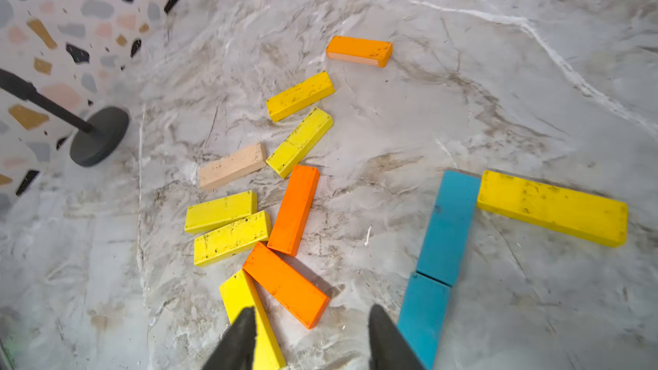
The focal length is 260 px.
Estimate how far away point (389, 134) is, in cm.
28.9
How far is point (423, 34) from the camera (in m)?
0.335
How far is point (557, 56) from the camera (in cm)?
26.5
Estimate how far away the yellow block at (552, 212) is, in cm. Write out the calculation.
True span ≈ 3.2 cm
Edge pixels: (548, 229), (560, 187)
Span in pixels = sqrt((560 - 548)^2 + (229 - 187)^2) = 44 px
Distance = focal length * true span / span in pixels = 260 * 3.2 / 44 = 18.9 cm
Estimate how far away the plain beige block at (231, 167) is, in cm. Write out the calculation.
True span ≈ 9.6 cm
Edge pixels: (198, 182), (266, 152)
Span in pixels = sqrt((266 - 198)^2 + (182 - 152)^2) = 74 px
Distance = focal length * true span / span in pixels = 260 * 9.6 / 74 = 33.7 cm
